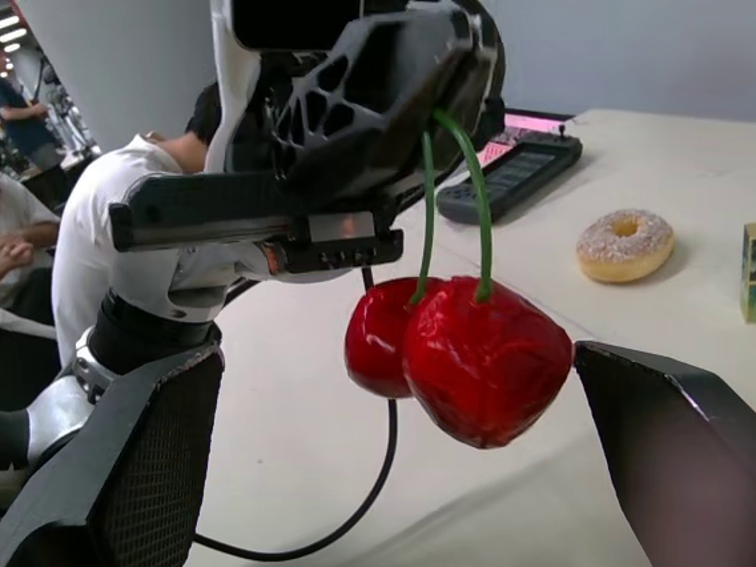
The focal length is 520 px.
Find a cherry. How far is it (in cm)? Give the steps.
Pixel: (487, 362)
Opposite edges: (415, 313), (543, 409)
Apparent span = sqrt((543 - 415)^2 + (409 - 313)^2) = 160 px
Real span ≈ 2.5 cm
Depth = focal length * real span / apparent span = 520 * 2.5 / 160 = 8.1 cm
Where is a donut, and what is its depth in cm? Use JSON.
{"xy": [628, 242], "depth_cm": 44.9}
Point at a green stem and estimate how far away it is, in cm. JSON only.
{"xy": [483, 292], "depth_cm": 8.3}
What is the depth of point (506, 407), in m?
0.077
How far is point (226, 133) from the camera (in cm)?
16.0
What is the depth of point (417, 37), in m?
0.078
